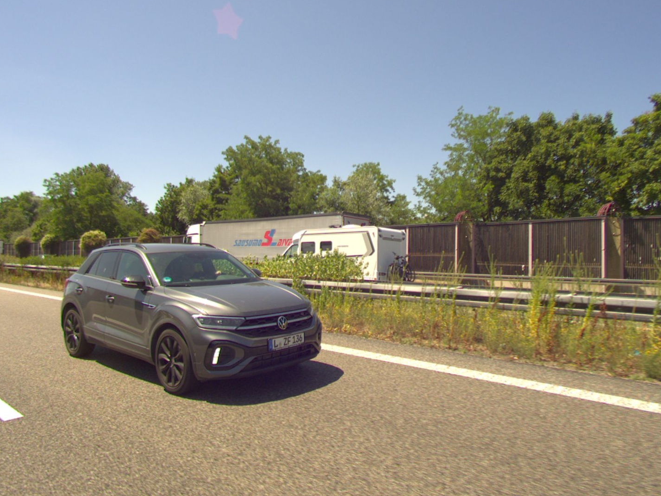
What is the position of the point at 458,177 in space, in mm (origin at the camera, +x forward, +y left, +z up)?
(30052, -8358, 4457)

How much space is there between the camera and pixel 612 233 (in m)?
24.8

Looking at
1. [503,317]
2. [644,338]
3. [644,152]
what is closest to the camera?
[644,338]

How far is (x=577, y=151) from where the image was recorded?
84.0 ft

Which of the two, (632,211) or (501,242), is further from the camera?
(501,242)

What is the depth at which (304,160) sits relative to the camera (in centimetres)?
4789

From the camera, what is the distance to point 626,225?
24561 mm

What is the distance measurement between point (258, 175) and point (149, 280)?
36.1 m

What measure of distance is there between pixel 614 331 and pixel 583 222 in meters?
20.2

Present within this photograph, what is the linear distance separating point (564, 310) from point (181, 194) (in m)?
50.3

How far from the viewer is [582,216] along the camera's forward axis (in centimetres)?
2569

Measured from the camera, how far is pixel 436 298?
25.3 feet

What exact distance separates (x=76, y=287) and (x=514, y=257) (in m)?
25.6

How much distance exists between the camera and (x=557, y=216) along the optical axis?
26.5 m

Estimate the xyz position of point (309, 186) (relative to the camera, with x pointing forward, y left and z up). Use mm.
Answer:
(46801, 2106, 6088)

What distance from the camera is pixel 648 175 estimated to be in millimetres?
24493

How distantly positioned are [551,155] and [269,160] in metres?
25.4

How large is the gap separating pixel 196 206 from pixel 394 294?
4572 cm

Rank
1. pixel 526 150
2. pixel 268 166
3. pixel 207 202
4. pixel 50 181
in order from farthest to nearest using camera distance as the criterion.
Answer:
1. pixel 50 181
2. pixel 207 202
3. pixel 268 166
4. pixel 526 150

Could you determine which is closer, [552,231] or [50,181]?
[552,231]

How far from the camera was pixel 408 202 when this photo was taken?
149 ft

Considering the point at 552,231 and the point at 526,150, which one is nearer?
the point at 552,231

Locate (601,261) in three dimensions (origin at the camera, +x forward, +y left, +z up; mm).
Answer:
(23924, -13976, -700)
